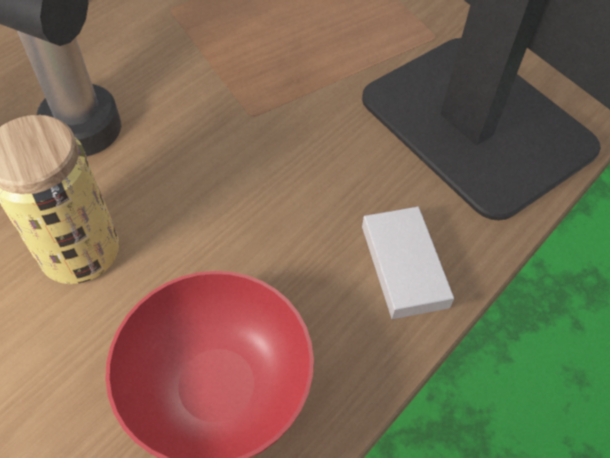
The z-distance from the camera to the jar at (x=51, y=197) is 49.6 cm.
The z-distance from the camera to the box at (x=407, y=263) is 60.0 cm.
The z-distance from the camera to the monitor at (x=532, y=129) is 70.6 cm.
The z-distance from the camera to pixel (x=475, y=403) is 130.9 cm.
